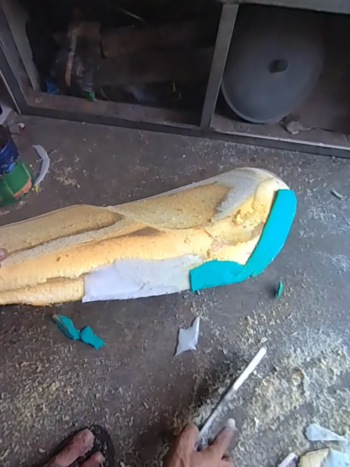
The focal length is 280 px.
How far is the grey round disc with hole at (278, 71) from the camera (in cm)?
76.9
